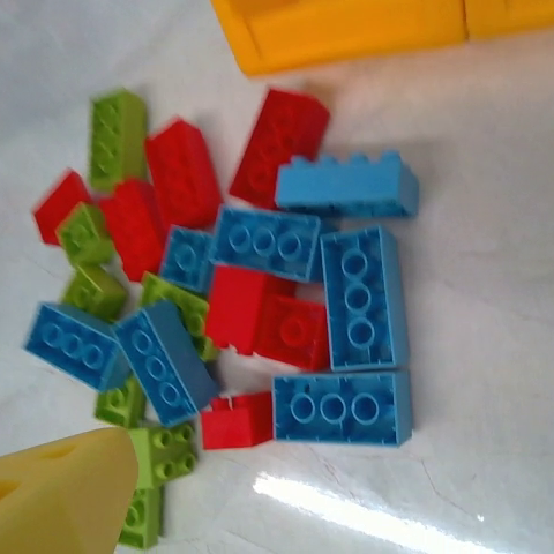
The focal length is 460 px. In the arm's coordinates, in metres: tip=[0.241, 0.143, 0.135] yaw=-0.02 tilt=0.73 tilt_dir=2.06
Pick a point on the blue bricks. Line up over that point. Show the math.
Blue bricks: at (342, 406)
Where the gripper would land: (458, 396)
Offset right in the image ≈ -0.051 m
Offset up in the image ≈ -0.005 m
Image right, in the arm's axes = (cos(yaw), sin(yaw)) = (cos(-0.02), sin(-0.02)) = (1.000, -0.020)
Image up, in the arm's axes = (-sin(yaw), cos(yaw)) = (0.020, 1.000)
Move = offset right × image right + offset up × image up = -0.051 × (1.000, -0.020) + (-0.005) × (0.020, 1.000) = (-0.051, -0.004) m
New position = tip + move = (0.241, 0.143) + (-0.051, -0.004) = (0.190, 0.139) m
Length of the move = √((-0.051)² + (-0.004)²) = 0.051 m
Lined up already (within 0.02 m)? 0.051 ≥ 0.02, so no
